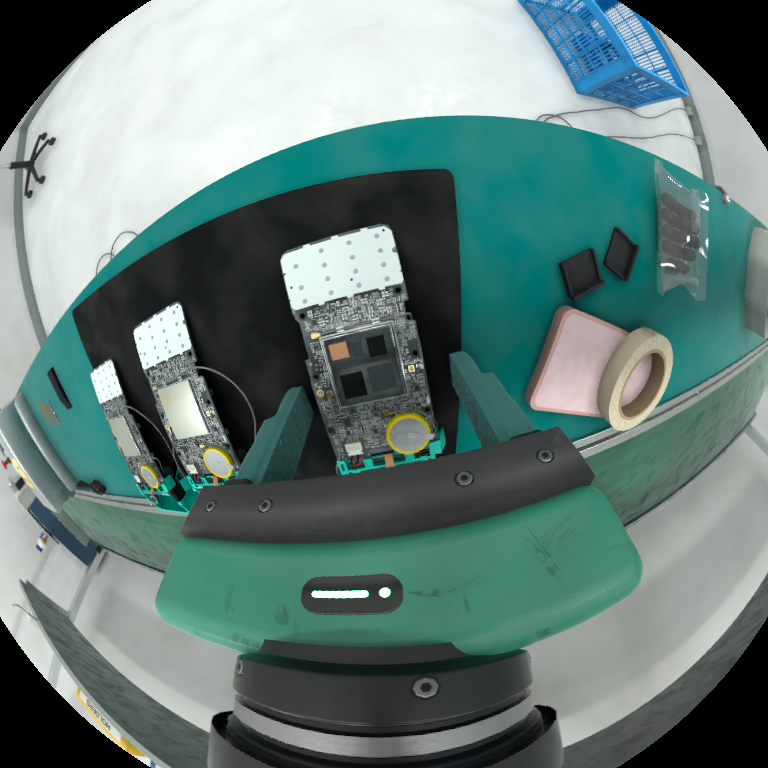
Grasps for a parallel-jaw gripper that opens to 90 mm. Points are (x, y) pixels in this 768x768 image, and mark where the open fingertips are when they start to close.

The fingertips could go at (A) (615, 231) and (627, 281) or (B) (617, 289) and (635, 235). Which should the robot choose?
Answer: B

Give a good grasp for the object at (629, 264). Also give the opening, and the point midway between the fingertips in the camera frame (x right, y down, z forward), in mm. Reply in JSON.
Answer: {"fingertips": [[607, 243], [635, 270]], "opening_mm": 38, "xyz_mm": [162, -86, 118]}

